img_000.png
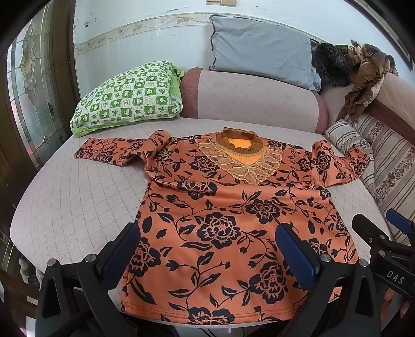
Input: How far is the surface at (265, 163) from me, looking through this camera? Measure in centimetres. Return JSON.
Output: {"value_cm": 45.2}
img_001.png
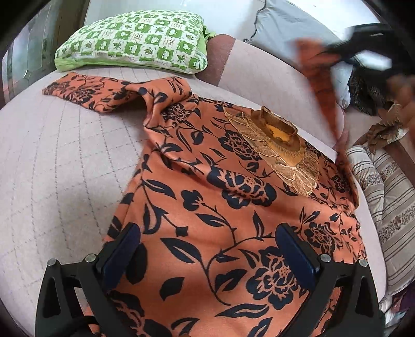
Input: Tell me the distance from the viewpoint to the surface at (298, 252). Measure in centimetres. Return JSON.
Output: {"value_cm": 7.5}
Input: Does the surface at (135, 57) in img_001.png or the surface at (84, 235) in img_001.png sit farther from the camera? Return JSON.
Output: {"value": "surface at (135, 57) in img_001.png"}
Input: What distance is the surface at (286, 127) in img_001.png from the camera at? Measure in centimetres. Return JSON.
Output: {"value_cm": 37.2}
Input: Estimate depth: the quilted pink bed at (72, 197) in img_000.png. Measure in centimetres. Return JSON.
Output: {"value_cm": 31.3}
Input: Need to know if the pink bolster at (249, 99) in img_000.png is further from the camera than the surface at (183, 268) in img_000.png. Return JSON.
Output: {"value": true}
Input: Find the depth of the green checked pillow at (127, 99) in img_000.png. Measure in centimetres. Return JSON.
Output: {"value_cm": 54.0}
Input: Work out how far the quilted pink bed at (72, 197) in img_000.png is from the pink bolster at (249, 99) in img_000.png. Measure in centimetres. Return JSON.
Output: {"value_cm": 78.8}
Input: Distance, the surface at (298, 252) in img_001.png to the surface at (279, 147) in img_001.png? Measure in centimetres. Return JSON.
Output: {"value_cm": 28.2}
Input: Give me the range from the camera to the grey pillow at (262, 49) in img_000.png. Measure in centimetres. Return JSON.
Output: {"value_cm": 60.8}
